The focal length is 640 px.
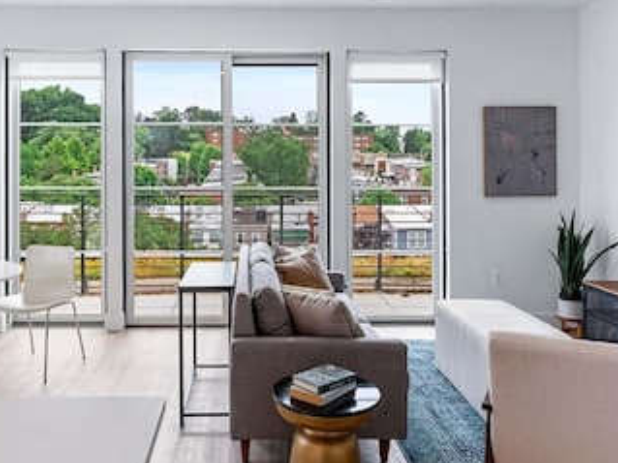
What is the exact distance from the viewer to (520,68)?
539 centimetres

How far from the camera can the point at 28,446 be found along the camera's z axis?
1.09 meters

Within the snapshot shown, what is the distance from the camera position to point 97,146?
516cm

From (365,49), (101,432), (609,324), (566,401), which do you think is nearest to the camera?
(101,432)

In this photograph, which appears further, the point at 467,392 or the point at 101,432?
the point at 467,392

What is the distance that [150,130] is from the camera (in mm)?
5224

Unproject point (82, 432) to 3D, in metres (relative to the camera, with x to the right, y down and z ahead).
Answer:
(-0.41, 0.36, 1.14)

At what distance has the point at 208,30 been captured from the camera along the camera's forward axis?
5065mm

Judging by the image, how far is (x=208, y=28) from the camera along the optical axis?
16.6 feet

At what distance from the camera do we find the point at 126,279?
5.28m

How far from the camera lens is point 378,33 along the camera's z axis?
17.3 ft

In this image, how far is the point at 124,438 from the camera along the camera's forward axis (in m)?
1.14

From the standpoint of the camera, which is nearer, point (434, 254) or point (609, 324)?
point (609, 324)

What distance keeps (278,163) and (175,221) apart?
100 centimetres

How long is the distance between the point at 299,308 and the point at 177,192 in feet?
8.64

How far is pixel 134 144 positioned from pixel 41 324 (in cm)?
173

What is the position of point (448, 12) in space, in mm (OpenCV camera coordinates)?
(1153, -1840, 5310)

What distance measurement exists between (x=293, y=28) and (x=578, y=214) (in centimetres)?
283

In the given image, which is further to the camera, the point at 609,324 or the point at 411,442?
the point at 609,324

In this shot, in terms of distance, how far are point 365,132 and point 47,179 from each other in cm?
272

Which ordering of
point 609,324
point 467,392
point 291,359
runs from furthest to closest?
point 609,324 > point 467,392 > point 291,359

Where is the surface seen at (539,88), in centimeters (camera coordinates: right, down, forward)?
(190, -121, 542)

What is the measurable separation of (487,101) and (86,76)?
3.36 meters
